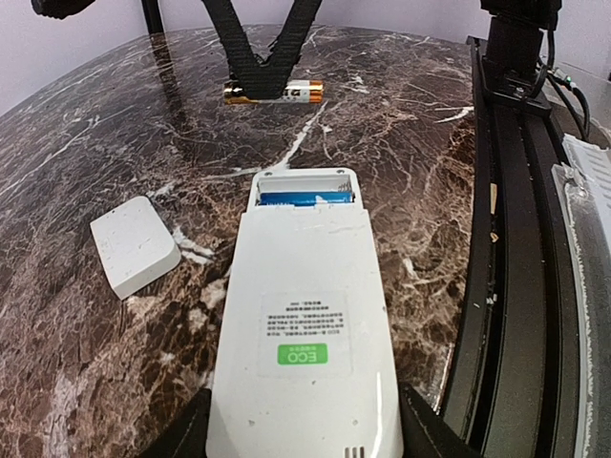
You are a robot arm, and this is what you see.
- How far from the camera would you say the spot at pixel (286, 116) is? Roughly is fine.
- 9 in.
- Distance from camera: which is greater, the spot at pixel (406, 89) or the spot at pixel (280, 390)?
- The spot at pixel (406, 89).
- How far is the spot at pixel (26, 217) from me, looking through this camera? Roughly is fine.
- 7 in.
